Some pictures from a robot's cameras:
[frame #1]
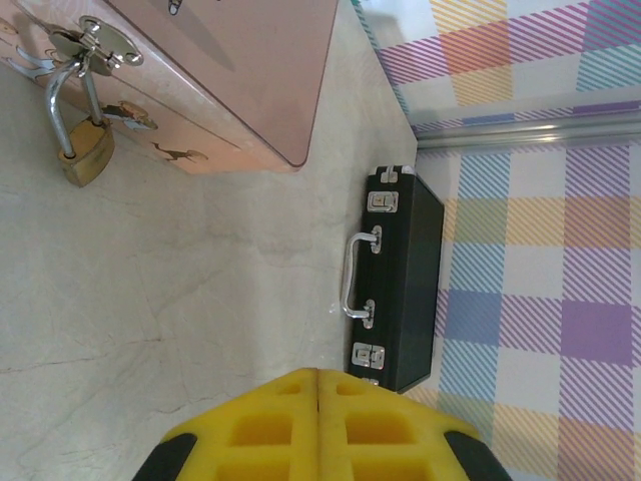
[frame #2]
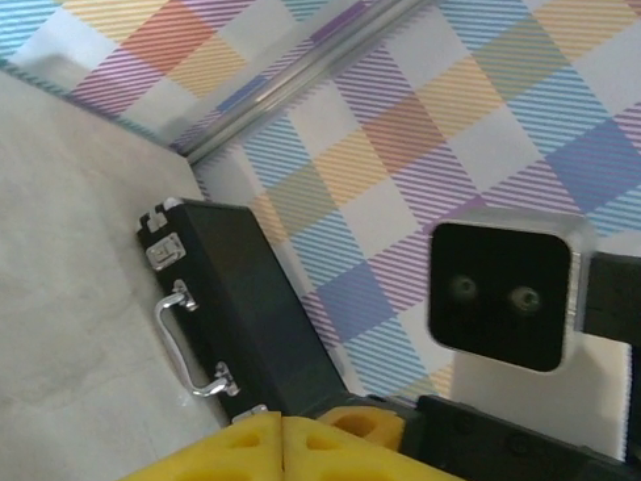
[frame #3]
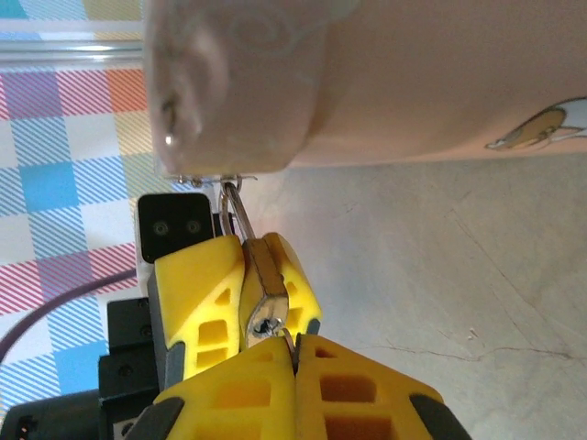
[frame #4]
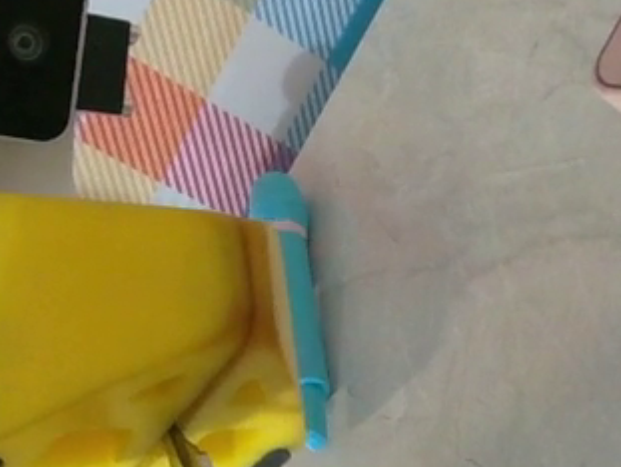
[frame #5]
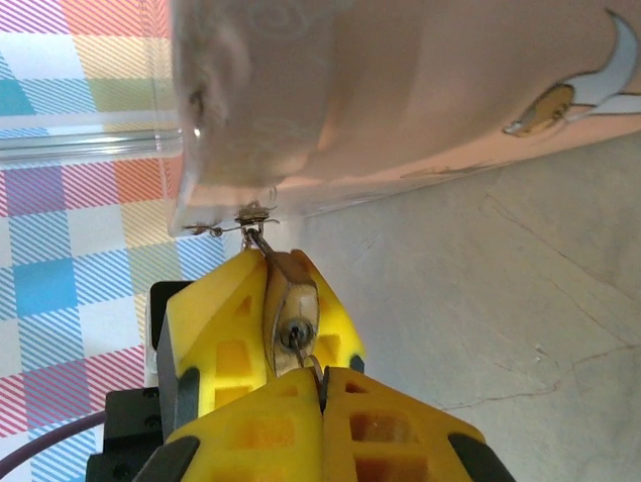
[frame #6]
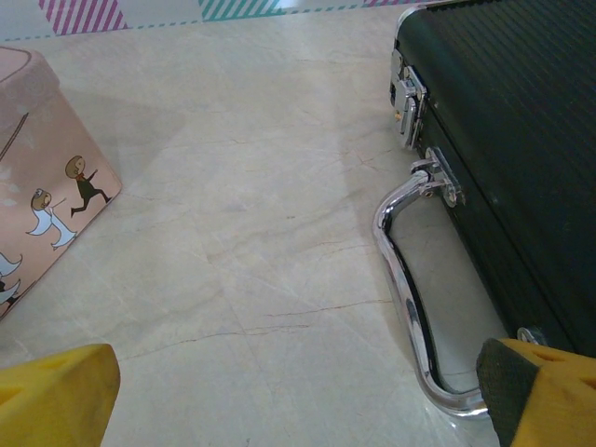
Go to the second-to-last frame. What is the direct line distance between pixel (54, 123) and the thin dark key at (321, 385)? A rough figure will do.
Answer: about 31 inches
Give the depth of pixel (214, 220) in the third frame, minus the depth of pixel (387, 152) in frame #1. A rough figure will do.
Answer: -16 inches
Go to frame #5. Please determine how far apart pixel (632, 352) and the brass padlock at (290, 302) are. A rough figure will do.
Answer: about 3 inches
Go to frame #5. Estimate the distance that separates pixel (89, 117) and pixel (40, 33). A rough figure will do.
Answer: about 8 inches
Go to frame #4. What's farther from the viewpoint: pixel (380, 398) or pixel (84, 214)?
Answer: pixel (380, 398)
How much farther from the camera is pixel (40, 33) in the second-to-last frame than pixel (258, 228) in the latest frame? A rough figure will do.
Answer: 12 inches
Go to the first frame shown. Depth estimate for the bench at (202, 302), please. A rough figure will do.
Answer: about 11 inches
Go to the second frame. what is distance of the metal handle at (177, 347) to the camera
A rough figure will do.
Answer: about 19 inches
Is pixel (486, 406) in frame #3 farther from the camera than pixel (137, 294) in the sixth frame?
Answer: no
